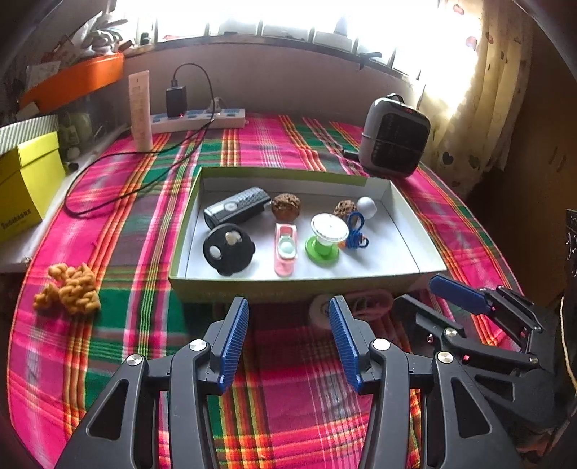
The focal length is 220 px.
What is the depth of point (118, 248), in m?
0.177
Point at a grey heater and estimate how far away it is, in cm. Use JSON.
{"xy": [395, 135], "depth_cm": 29.7}
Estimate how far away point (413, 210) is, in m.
0.298
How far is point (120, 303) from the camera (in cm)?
14.3
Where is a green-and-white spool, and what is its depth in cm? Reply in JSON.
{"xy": [325, 238], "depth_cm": 18.1}
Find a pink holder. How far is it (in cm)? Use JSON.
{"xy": [286, 249], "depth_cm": 17.8}
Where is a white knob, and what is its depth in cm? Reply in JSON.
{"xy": [366, 206], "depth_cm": 24.2}
